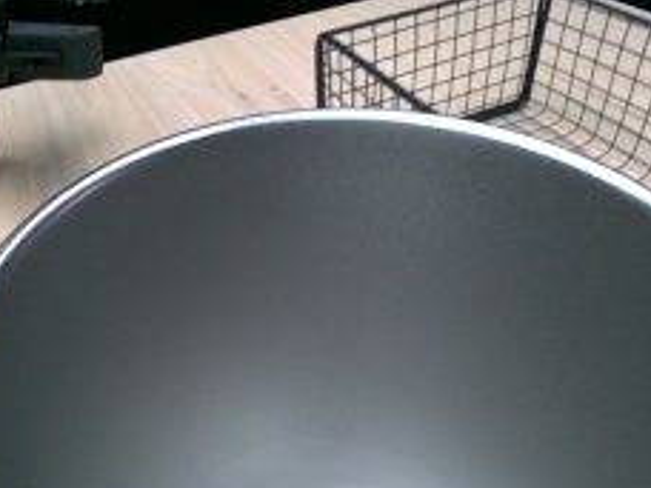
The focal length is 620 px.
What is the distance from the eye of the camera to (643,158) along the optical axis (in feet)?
1.188

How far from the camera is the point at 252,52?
19.29 inches

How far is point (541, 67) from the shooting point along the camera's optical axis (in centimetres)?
45.5

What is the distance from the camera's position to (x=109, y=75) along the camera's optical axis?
46.7 centimetres

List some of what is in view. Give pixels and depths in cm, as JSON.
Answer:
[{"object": "basket", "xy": [649, 107], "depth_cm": 36.9}]

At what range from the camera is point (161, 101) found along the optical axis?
0.431 metres

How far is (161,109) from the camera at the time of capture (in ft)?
1.380

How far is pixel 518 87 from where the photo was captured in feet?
1.425

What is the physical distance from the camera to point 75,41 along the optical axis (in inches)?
10.57

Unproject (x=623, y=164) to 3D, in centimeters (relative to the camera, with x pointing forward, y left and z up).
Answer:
(35.6, -16.0, 4.3)
